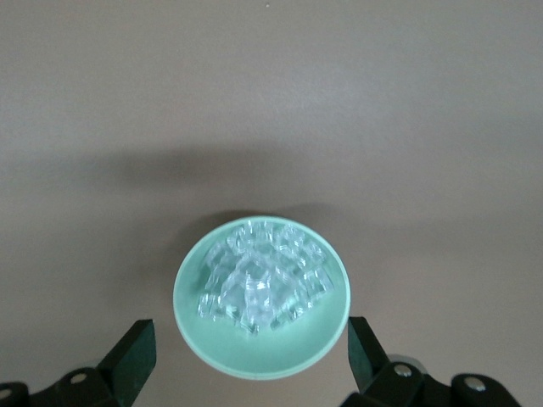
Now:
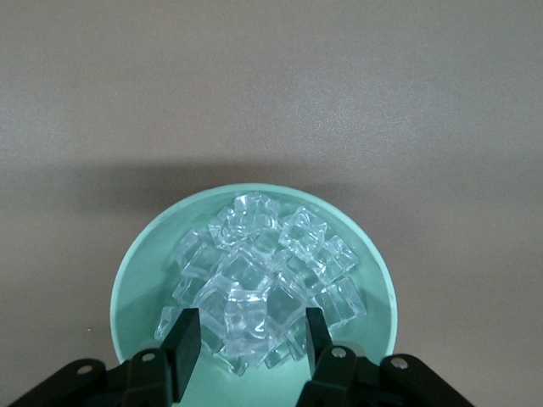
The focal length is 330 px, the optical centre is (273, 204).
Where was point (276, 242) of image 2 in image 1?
[272, 247]
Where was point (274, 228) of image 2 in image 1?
[271, 239]
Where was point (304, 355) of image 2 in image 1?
[295, 319]
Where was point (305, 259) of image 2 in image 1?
[291, 258]
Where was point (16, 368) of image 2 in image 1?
[95, 346]
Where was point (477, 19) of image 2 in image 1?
[396, 87]
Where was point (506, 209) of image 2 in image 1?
[425, 211]
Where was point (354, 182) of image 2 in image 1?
[322, 201]
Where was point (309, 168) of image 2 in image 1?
[290, 194]
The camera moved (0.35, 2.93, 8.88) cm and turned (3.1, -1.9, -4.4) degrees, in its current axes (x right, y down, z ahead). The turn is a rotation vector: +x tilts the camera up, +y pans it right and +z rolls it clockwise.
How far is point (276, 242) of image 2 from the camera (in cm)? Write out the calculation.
Match in image 1: (272, 247)
Lens distortion: small
With the camera's turn undone = (272, 247) rotated by (-3.1, 1.9, 4.4) degrees = (279, 266)
Parallax in y = 266 − 242 = 24 px
Pixels from centre = 266 − 204 = 62 px
Depth = (focal length × move down − pixels from centre × move ahead) / parallax = (330 × 2.93 − 62 × 8.88) / 24 = (966.9 − 550.56) / 24 = 416.34 / 24 = 17.3 cm
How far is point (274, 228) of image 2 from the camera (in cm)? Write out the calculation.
Match in image 1: (271, 239)
Lens distortion: small
With the camera's turn undone = (271, 239) rotated by (-3.1, 1.9, 4.4) degrees = (279, 257)
Parallax in y = 257 − 228 = 29 px
Pixels from centre = 257 − 204 = 53 px
Depth = (focal length × move down − pixels from centre × move ahead) / parallax = (330 × 2.93 − 53 × 8.88) / 29 = (966.9 − 470.64) / 29 = 496.26 / 29 = 17.1 cm
